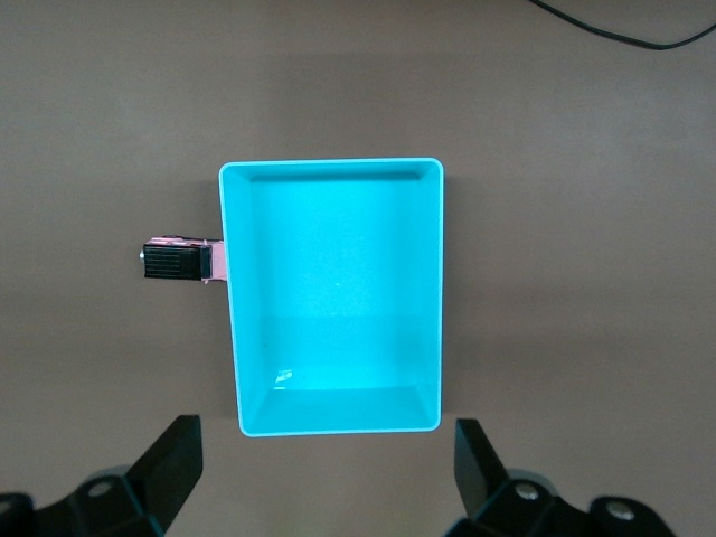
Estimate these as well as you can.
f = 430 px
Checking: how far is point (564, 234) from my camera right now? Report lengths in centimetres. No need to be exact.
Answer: 58 cm
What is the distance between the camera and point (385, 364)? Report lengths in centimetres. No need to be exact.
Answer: 61 cm
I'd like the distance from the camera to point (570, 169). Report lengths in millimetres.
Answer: 566 mm
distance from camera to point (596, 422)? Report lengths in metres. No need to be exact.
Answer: 0.63 m
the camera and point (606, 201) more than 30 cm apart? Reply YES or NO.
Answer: YES
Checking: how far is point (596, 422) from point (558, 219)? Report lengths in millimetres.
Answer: 307 mm
